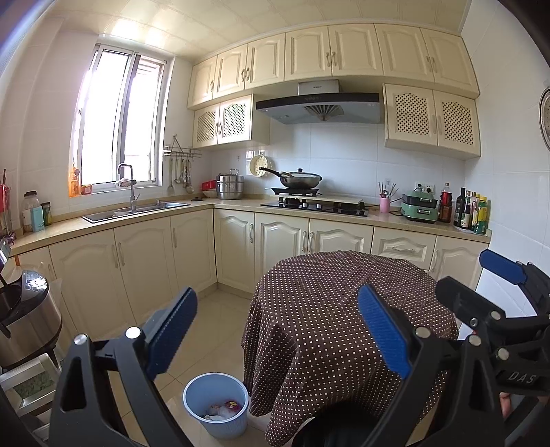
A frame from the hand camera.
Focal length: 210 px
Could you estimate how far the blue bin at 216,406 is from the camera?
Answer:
0.67 m
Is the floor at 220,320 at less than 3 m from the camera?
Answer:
yes
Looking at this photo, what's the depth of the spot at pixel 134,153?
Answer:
1.56 m
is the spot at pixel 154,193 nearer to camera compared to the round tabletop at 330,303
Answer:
no
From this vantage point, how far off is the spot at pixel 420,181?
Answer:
1.40 m
